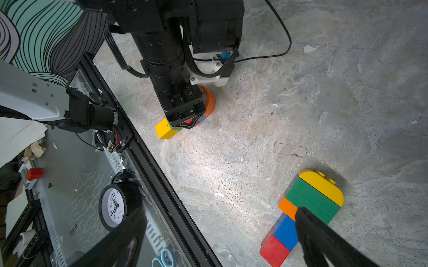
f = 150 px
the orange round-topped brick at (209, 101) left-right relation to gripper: left
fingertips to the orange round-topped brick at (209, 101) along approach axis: 25 centimetres
